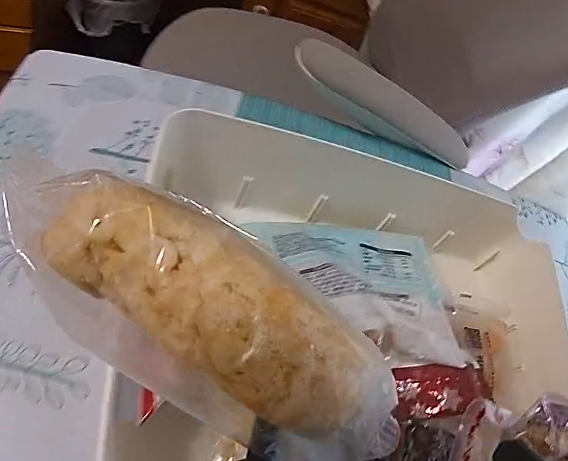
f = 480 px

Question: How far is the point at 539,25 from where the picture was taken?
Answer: I'd estimate 519 millimeters.

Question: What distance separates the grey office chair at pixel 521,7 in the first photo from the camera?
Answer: It's about 554 millimeters away.

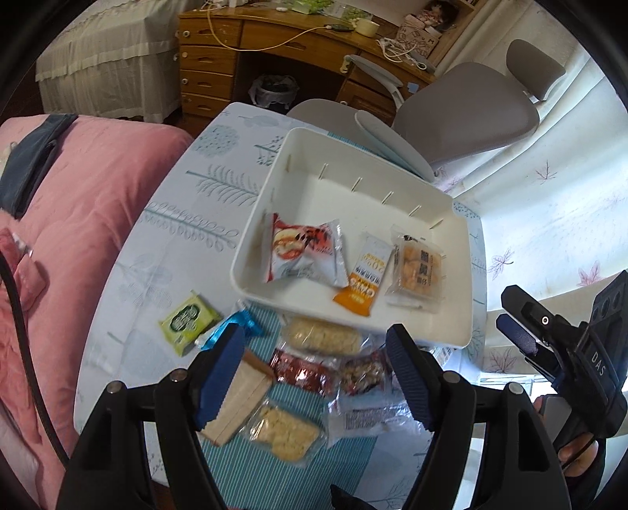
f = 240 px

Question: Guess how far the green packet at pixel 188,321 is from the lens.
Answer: 250 millimeters.

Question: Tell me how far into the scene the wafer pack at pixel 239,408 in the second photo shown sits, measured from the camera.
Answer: Approximately 236 millimeters.

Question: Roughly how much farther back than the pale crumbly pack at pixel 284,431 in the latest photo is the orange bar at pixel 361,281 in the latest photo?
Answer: Estimated 99 millimeters.

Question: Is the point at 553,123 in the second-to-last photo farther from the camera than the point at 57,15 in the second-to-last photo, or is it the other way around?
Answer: The point at 57,15 in the second-to-last photo sits farther back.

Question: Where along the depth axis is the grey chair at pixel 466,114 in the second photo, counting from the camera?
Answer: 462 millimeters or so.

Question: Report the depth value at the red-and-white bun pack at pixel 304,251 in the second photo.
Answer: About 274 millimeters.

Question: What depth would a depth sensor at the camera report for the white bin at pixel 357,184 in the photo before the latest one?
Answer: It's about 354 millimeters away.

